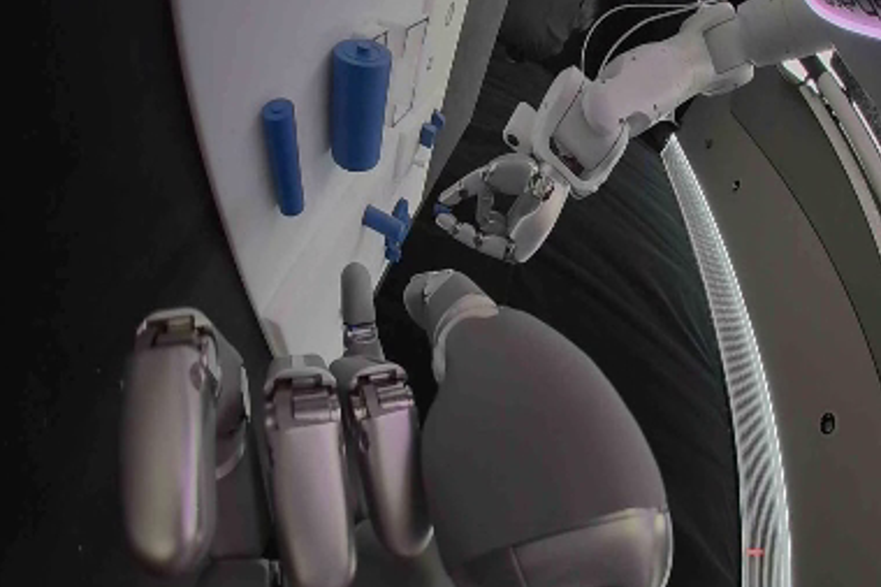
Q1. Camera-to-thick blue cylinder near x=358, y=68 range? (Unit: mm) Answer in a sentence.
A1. From where the picture was taken, the thick blue cylinder near x=358, y=68 is about 135 mm away.

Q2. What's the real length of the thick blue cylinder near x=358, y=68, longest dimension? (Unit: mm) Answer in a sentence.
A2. At its longest, the thick blue cylinder near x=358, y=68 measures roughly 62 mm.

